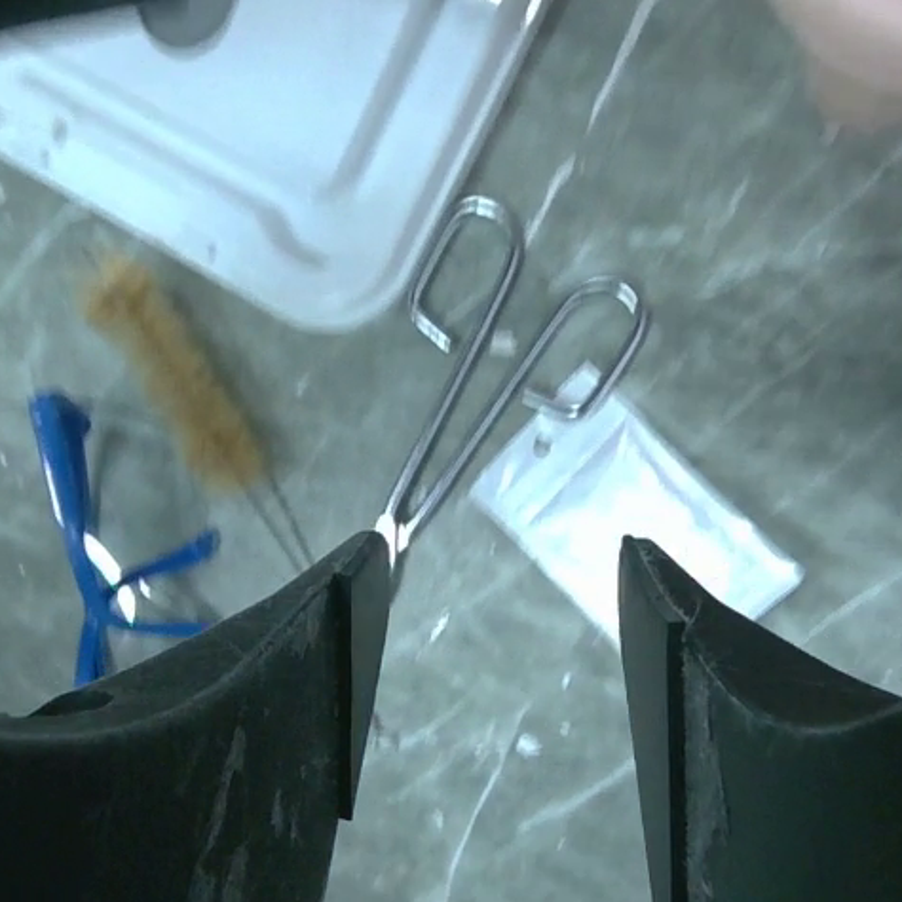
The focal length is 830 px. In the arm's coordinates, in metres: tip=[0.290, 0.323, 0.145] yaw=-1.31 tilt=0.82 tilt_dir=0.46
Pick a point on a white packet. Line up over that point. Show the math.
White packet: at (583, 483)
Going straight down, the gripper lands at: (600, 480)
Gap right in the image ≈ -0.005 m
Gap up in the image ≈ -0.001 m
Image right, in the arm's axes = (cos(yaw), sin(yaw)) = (cos(-1.31), sin(-1.31)) = (0.258, -0.966)
Image up, in the arm's axes = (-sin(yaw), cos(yaw)) = (0.966, 0.258)
Move = gap right · image right + gap up · image up = -0.005 · (0.258, -0.966) + (-0.001) · (0.966, 0.258) = (-0.002, 0.005) m
Goal = tip + move = (0.290, 0.323) + (-0.002, 0.005) = (0.288, 0.328) m
Length of the move = √((-0.002)² + 0.005²) = 0.005 m
Lined up before moving (within 0.02 m)? 0.005 < 0.02, so yes
